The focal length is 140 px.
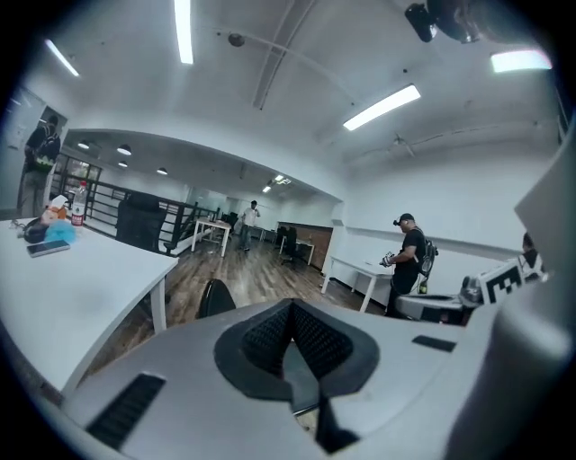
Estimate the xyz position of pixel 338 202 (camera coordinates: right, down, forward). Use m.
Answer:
(1.366, -0.847, 3.784)

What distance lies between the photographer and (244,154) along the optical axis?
2555 mm

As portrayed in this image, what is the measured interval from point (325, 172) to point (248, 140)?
1994mm

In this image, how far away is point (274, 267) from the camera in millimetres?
3570

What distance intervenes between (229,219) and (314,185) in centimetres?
394.6

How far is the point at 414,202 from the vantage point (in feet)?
6.810

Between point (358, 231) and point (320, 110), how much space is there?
116.37 inches

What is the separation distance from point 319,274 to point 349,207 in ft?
7.054

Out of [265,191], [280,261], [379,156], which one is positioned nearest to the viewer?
[379,156]

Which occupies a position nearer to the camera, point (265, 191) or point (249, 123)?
point (249, 123)

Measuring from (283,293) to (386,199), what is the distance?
291.1cm

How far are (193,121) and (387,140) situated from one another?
4.168m

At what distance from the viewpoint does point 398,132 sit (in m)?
1.912

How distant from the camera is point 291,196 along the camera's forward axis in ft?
20.102

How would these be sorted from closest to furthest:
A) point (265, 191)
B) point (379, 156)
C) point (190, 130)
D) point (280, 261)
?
1. point (190, 130)
2. point (379, 156)
3. point (280, 261)
4. point (265, 191)

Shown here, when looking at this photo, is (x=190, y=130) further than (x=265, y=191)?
No

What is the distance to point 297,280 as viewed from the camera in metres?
2.953

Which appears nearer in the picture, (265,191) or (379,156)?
(379,156)

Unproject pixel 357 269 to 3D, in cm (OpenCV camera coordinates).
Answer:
(102.3, 59.6, 195.1)

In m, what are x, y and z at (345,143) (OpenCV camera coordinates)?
(1.304, -2.169, 2.861)

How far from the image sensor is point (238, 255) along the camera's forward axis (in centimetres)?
374.5

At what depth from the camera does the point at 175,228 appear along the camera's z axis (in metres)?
2.248

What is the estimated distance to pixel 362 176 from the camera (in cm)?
336.1
